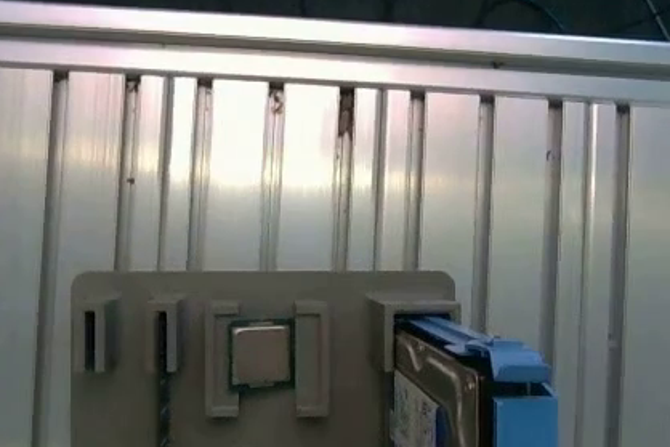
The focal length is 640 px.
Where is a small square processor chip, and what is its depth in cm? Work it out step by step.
Position in the image: (258, 354)
Opposite edges: (261, 322), (261, 386)
Size in the image = 386 - 322 = 64 px
Real size ≈ 3.4 cm
Depth = focal length * real size / size in the image = 640 * 3.4 / 64 = 34.0 cm
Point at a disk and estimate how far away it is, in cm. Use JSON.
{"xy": [436, 399], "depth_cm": 23.9}
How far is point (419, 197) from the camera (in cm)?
36.0
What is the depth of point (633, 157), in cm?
36.4
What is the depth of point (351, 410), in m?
0.342
